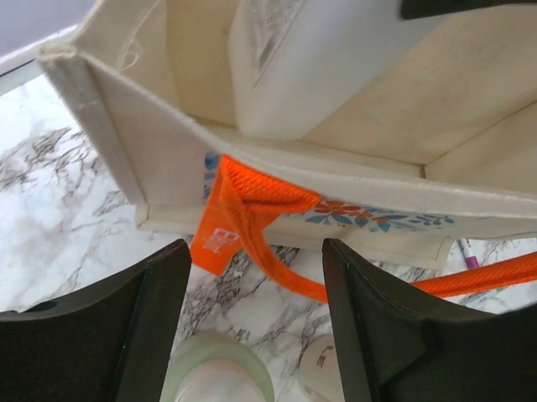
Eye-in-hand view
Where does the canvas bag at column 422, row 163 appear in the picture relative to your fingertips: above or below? Above
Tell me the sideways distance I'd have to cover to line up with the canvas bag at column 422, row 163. Right 0.19m
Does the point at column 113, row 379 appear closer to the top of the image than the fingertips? No
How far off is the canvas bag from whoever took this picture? Roughly 0.40m
